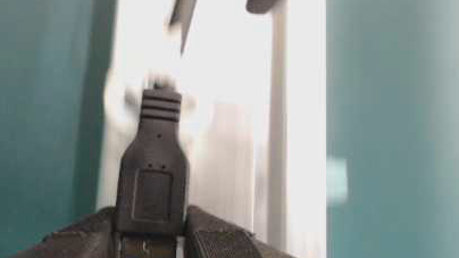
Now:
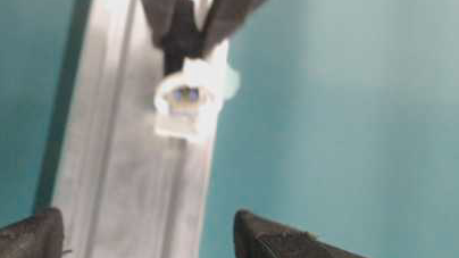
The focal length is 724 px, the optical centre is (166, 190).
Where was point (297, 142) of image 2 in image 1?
out of view
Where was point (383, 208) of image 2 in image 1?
out of view
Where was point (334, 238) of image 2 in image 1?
out of view
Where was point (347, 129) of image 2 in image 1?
out of view
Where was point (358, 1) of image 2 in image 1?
out of view
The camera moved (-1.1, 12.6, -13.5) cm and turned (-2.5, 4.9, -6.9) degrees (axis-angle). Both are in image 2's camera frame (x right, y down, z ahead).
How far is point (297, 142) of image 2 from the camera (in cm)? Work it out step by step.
In image 1: out of view, so can't triangulate
Estimated depth ~ 32.4 cm
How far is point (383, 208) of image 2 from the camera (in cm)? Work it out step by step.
In image 1: out of view, so can't triangulate
Estimated depth ~ 32.1 cm
